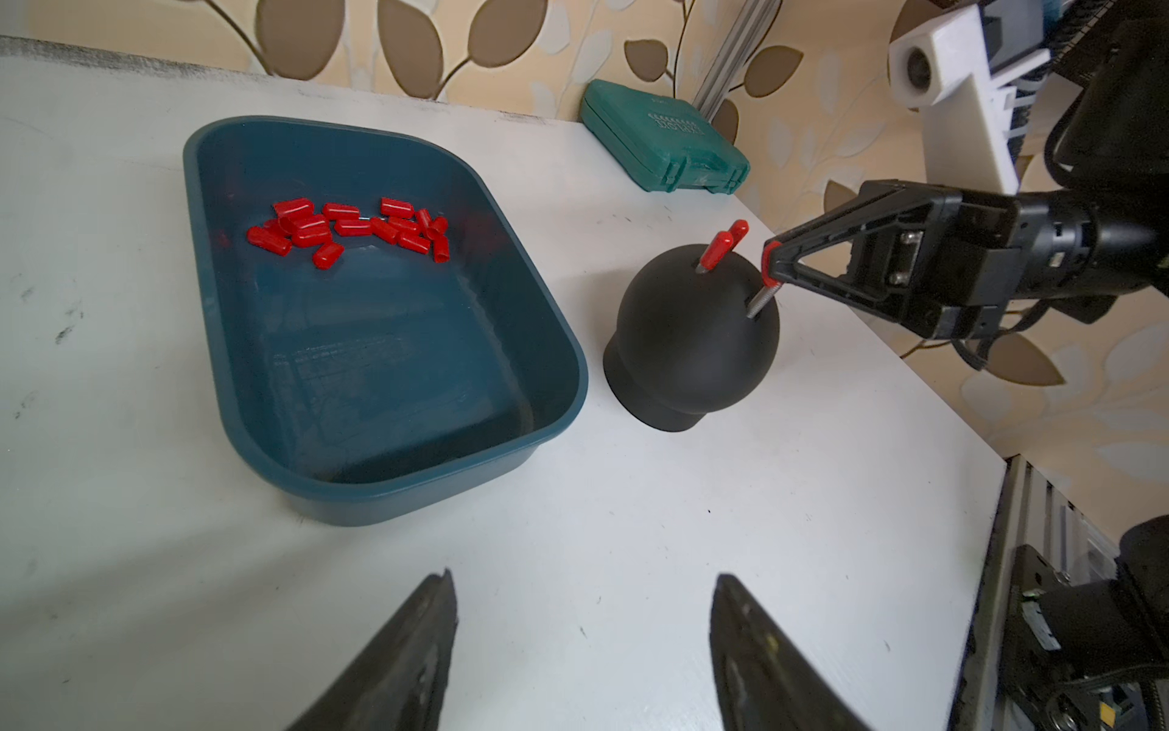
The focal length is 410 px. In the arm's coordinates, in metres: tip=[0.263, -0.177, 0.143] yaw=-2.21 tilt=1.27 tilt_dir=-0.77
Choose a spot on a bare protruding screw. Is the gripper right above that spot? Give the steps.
Bare protruding screw: pixel (757, 303)
Where the gripper would land: (468, 688)
Gap right in the picture ≈ 0.134 m
Gap up in the picture ≈ 0.189 m
Picture right, in the arm's axes = (cos(yaw), sin(yaw)) = (cos(-2.21), sin(-2.21)) = (-0.597, -0.803)
Picture up, in the arm's axes = (-sin(yaw), cos(yaw)) = (0.803, -0.597)
Move = gap right · picture right + gap up · picture up = 0.134 · (-0.597, -0.803) + 0.189 · (0.803, -0.597) = (0.072, -0.220) m
Goal = tip + move = (0.263, -0.177) + (0.072, -0.220) = (0.335, -0.397) m
Length of the move = √(0.072² + (-0.220)²) = 0.231 m
Lined up (within 0.02 m)? 0.231 ≥ 0.02, so no
